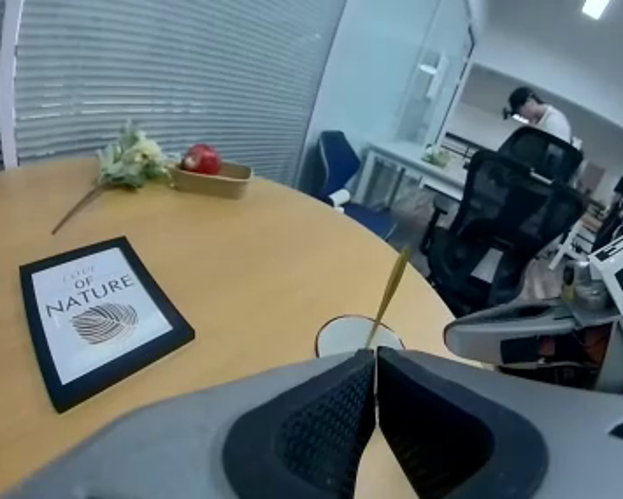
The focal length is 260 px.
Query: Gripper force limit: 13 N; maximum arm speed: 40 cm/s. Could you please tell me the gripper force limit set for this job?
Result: 13 N
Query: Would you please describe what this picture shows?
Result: A robot gripper is over a wooden table holding a framed print, some flowers and a small tray with a piece of fruit, with office chairs and a person in a cap in the background.
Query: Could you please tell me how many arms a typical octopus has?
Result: A typical octopus has eight arms.
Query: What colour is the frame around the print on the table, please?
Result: It is black.
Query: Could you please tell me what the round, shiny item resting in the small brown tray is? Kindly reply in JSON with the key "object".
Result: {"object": "apple"}
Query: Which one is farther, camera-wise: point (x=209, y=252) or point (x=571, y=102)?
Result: Between point (x=209, y=252) and point (x=571, y=102), the object deeper in the scene is point (x=571, y=102).
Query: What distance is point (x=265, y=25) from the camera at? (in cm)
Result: Point (x=265, y=25) has a depth from the camera of 72.4 cm.
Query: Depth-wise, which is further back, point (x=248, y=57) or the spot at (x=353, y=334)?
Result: From the camera's viewpoint, the farther of point (x=248, y=57) and the spot at (x=353, y=334) is point (x=248, y=57).
